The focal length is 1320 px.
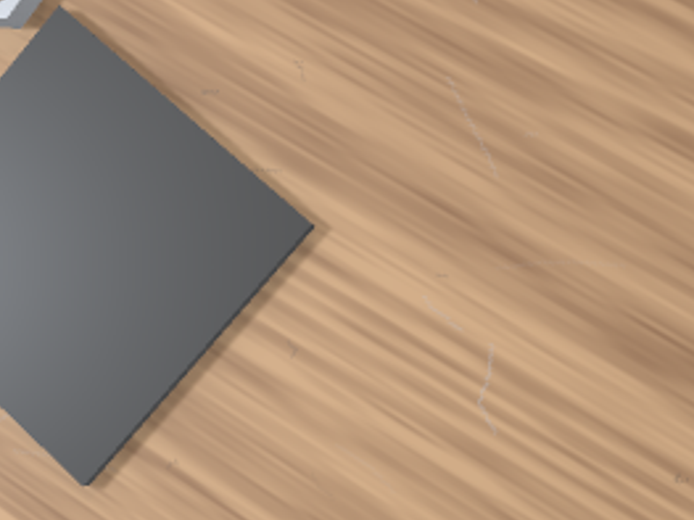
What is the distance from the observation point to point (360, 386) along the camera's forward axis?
0.309 m

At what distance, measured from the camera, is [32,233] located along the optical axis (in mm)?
315

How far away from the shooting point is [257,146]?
1.038 ft

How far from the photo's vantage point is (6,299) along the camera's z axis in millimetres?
314

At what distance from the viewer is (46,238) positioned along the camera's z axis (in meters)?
0.314

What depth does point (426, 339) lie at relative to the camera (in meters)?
0.308

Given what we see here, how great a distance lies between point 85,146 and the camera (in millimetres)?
315

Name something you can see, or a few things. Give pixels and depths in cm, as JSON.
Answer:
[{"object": "tile", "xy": [80, 246], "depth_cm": 31.3}]

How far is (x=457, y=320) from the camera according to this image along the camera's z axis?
308 millimetres
